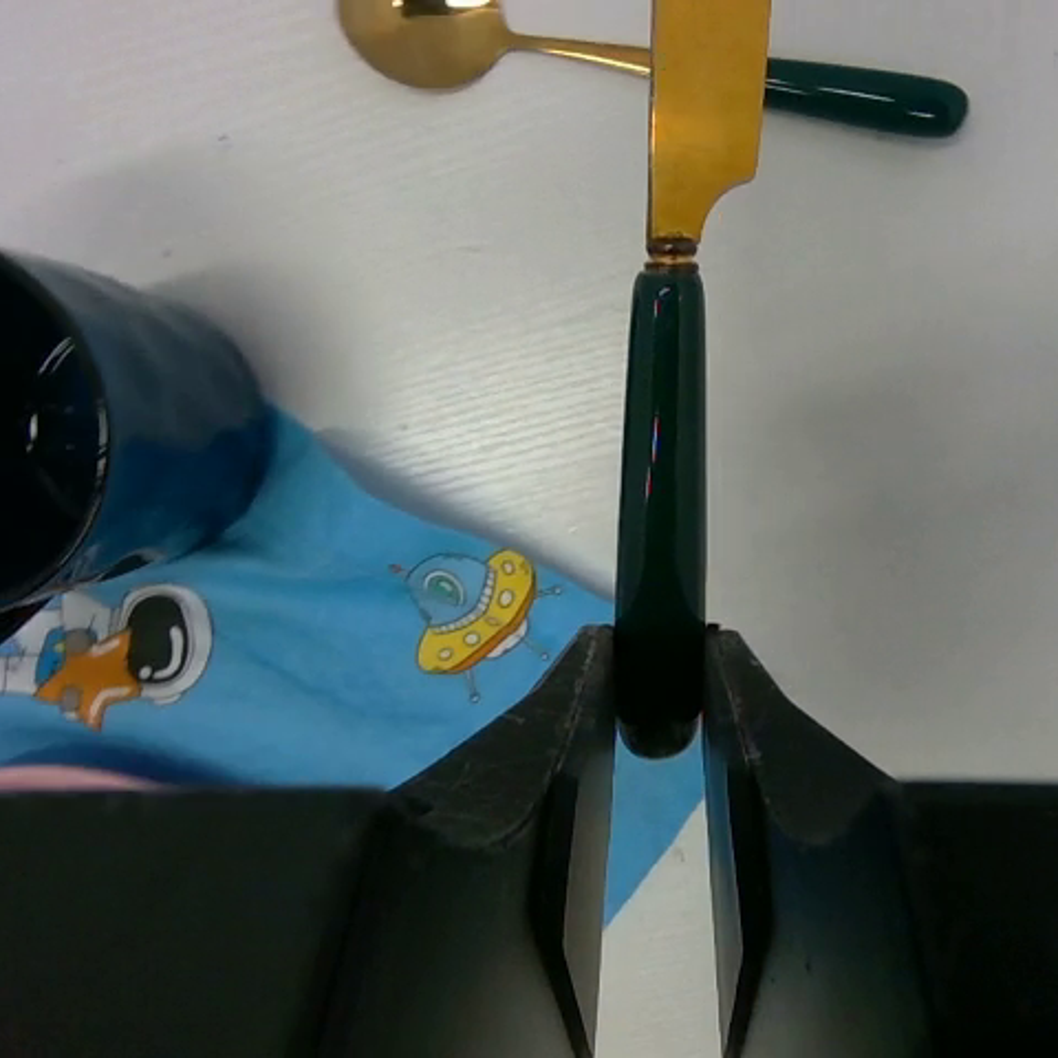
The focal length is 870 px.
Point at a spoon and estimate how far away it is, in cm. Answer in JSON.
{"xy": [417, 42], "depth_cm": 25.6}
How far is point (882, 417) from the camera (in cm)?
26.7
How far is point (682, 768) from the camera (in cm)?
28.1
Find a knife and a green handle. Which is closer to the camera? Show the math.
Knife: at (706, 42), depth ≈ 11.6 cm
Green handle: at (909, 104), depth ≈ 24.7 cm
Compare the depths: 11.6 < 24.7
Answer: knife
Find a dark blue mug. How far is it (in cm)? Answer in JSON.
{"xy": [115, 417], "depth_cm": 19.5}
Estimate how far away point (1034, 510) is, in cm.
26.8
